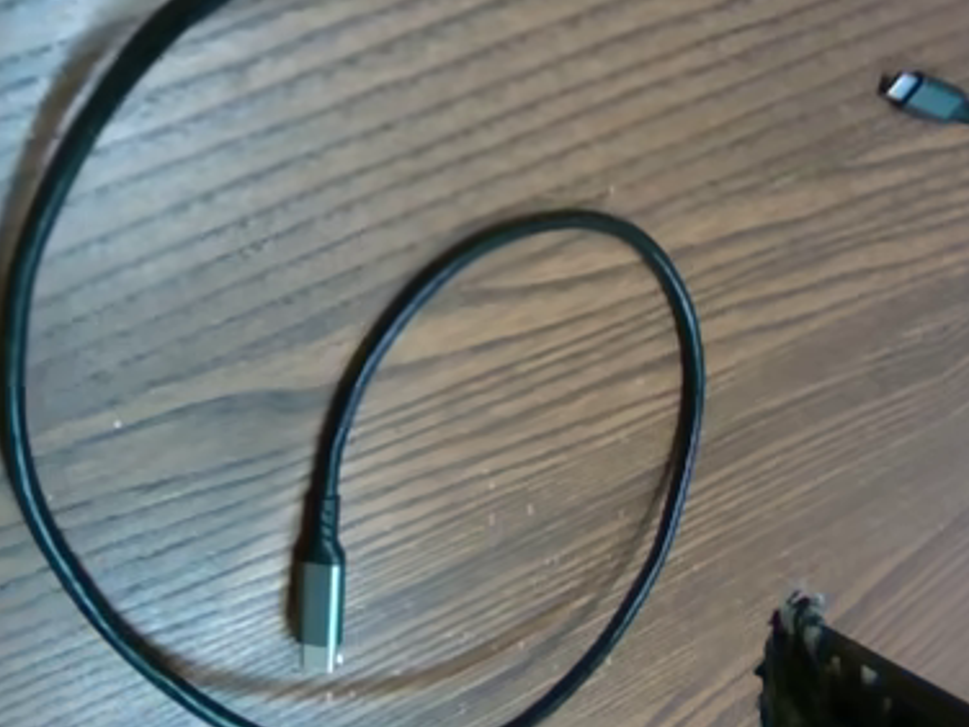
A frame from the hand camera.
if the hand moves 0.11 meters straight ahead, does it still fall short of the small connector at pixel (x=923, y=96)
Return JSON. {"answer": true}
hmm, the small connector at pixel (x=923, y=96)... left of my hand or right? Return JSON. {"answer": "right"}
